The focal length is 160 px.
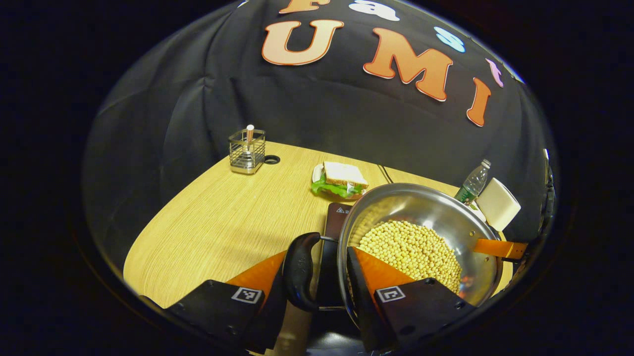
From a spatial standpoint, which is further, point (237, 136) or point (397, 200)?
point (237, 136)

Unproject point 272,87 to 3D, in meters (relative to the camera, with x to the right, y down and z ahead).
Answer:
(-0.166, -0.400, 0.486)

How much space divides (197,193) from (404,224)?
0.447 m

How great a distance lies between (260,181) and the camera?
0.403 metres

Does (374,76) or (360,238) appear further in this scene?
(374,76)

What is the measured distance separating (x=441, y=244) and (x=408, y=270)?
105mm

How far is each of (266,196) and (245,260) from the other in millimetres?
181

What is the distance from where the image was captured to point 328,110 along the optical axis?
1.733ft

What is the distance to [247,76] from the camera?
1.488 ft

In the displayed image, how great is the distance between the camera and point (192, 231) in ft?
0.720

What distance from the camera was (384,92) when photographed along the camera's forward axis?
448 mm

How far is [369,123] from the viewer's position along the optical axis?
20.77 inches

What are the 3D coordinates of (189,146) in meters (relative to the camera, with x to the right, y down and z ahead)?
(-0.542, -0.165, 0.499)

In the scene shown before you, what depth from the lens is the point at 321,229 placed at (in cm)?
29.4

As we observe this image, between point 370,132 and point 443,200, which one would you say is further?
point 370,132

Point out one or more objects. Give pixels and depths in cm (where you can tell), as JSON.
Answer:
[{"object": "steel pot", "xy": [436, 207], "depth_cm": 22.5}, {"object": "plate", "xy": [317, 174], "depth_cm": 45.3}, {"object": "dark induction cooktop", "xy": [336, 217], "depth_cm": 26.2}, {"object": "wire utensil holder", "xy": [246, 151]}, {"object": "wooden table", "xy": [223, 223], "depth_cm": 26.0}]

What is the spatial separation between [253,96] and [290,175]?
41.2 cm

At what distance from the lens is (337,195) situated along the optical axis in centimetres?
38.6
